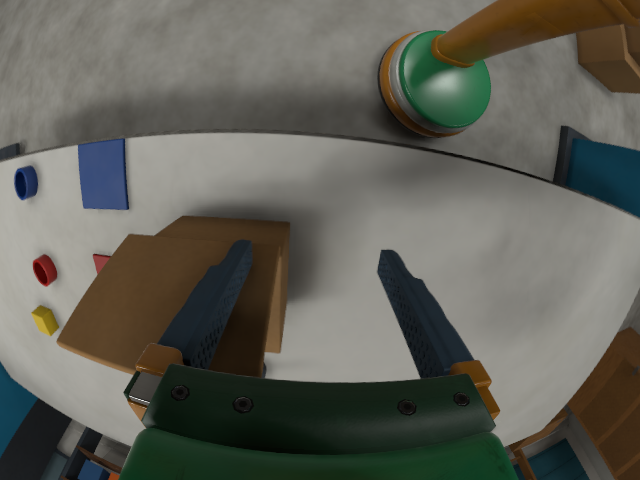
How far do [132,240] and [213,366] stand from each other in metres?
0.130

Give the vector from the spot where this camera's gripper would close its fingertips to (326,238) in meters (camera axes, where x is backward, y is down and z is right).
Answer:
(-0.133, -0.012, 0.010)

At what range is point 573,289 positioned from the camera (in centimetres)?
35.8

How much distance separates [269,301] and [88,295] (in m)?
0.124

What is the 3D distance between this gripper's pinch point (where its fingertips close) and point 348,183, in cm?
13.6

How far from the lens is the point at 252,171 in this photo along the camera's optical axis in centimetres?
27.0

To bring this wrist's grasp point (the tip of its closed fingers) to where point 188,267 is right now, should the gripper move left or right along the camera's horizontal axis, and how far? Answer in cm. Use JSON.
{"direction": "left", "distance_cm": 8.3}

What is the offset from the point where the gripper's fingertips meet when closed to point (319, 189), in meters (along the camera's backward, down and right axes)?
(-0.112, -0.064, 0.002)

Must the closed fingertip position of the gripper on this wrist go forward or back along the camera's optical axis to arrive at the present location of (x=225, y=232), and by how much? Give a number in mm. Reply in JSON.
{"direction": "forward", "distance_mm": 77}

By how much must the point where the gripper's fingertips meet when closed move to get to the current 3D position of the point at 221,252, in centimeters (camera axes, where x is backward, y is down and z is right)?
(-0.7, -0.2, -6.5)

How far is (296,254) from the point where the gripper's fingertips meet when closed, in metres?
0.142

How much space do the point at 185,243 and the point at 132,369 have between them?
101mm

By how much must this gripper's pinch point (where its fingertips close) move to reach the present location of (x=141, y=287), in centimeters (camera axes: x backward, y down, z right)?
(2.8, 1.9, -10.9)

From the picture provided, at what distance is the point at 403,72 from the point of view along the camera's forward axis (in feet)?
2.254

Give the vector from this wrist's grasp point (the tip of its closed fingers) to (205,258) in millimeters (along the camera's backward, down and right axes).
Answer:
(0, 2, -75)

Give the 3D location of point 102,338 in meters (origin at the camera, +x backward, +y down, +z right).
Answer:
(-0.106, 0.054, -0.120)

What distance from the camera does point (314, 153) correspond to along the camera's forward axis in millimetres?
266

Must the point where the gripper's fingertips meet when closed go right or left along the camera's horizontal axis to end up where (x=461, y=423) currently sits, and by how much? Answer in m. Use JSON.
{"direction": "right", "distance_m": 0.035}

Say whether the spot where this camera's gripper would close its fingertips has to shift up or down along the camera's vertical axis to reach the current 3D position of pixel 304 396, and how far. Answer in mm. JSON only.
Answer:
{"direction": "down", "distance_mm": 25}

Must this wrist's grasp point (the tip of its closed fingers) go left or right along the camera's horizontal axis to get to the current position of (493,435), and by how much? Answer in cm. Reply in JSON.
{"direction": "right", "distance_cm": 4.2}
